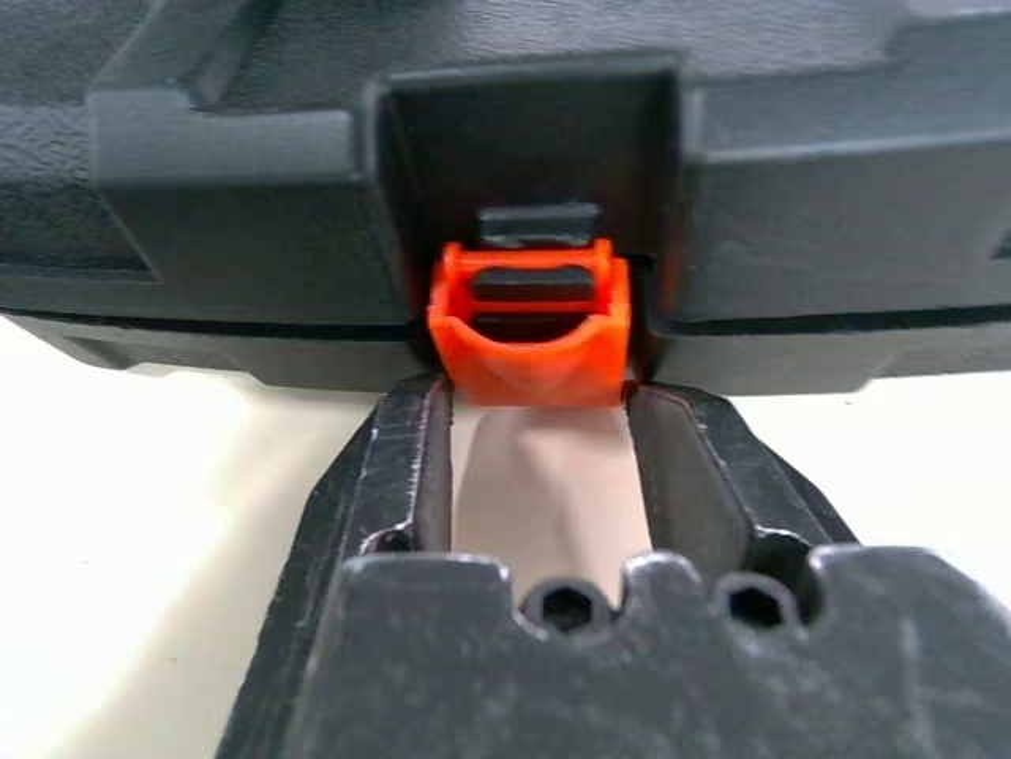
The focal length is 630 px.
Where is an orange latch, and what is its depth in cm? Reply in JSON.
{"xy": [528, 324], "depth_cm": 8.5}
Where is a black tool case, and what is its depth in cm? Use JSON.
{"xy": [240, 181], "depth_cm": 6.9}
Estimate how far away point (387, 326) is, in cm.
8.7
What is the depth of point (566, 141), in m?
0.069
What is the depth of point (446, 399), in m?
0.096
